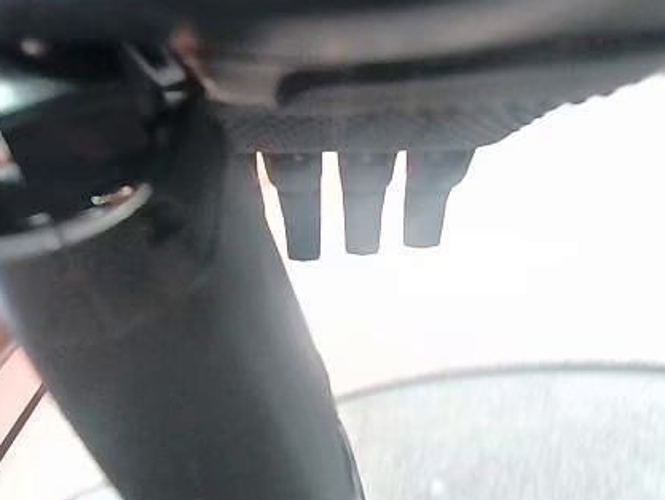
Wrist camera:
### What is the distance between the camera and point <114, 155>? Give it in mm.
58 millimetres

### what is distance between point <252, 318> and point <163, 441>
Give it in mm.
22 millimetres

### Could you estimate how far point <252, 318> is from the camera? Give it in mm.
67 millimetres

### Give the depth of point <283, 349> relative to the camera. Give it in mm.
73 millimetres

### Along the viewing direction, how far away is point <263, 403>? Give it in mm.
70 millimetres

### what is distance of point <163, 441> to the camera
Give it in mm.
67 millimetres

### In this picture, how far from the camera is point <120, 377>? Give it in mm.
62 millimetres

